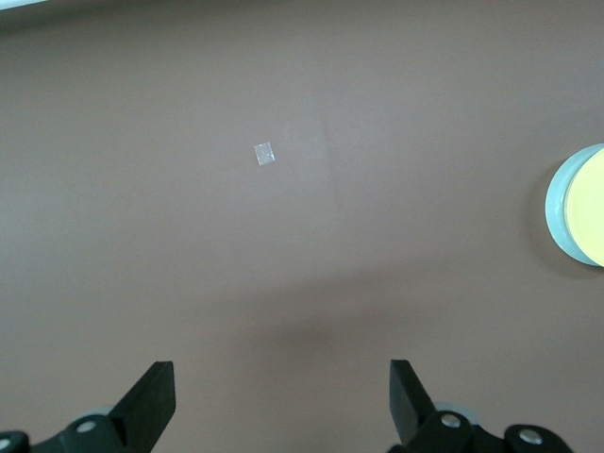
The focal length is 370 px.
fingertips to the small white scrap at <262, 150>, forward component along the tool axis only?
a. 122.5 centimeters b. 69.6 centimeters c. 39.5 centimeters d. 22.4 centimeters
c.
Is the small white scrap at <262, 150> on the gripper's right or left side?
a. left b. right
a.
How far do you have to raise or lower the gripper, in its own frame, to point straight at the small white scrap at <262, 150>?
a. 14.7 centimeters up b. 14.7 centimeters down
a.
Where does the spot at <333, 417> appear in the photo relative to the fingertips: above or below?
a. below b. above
a.
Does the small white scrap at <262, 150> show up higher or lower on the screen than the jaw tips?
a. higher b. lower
a.
